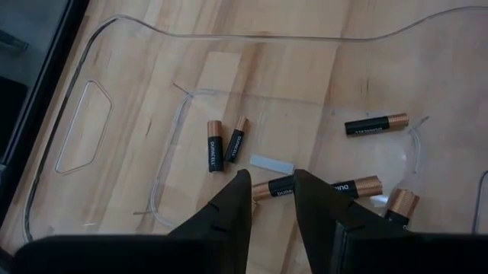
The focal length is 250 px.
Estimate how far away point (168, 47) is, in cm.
29.9
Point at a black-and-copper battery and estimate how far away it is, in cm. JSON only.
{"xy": [370, 125], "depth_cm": 18.6}
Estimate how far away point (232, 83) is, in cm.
25.4
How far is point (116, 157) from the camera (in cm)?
29.1
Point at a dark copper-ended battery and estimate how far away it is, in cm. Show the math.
Location: (238, 134)
Edges: (228, 161), (245, 117)
Span in pixels = sqrt((245 - 228)^2 + (161 - 117)^2) = 47 px
True span: about 4.4 cm
Distance = focal length * true span / span in pixels = 250 * 4.4 / 47 = 23.4 cm
